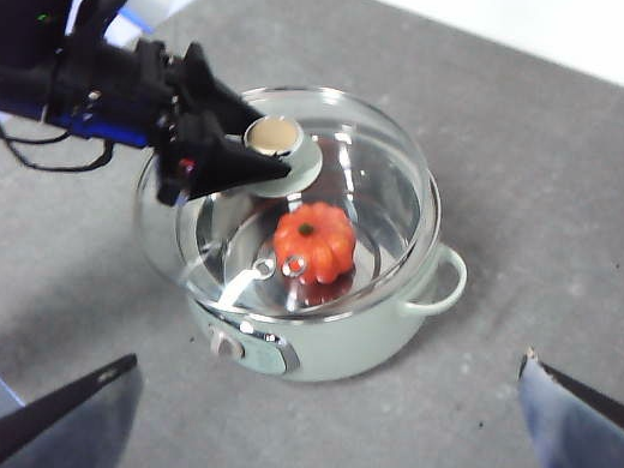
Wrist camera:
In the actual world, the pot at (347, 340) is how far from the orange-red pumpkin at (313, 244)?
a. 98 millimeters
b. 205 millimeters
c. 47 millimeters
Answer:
a
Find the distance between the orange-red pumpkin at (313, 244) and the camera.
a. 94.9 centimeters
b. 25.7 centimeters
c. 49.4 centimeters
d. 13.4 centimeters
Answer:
c
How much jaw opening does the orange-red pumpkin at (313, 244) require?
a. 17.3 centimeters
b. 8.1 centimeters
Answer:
b
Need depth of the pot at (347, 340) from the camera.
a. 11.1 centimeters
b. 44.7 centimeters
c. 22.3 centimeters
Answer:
b
